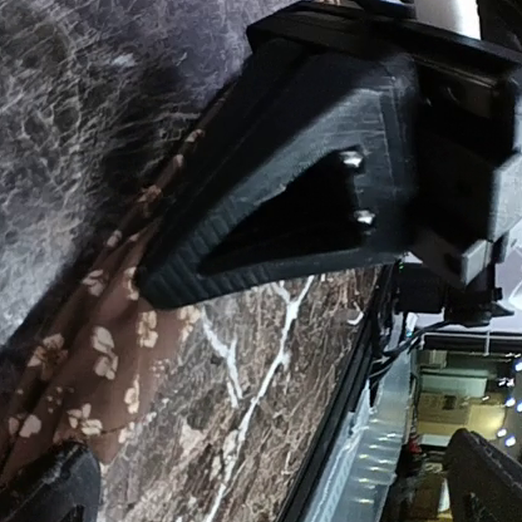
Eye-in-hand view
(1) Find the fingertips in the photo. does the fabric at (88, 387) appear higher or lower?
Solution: Higher
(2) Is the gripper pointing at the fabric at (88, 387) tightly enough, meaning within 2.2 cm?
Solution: No
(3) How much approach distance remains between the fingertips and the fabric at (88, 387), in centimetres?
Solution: 0.9
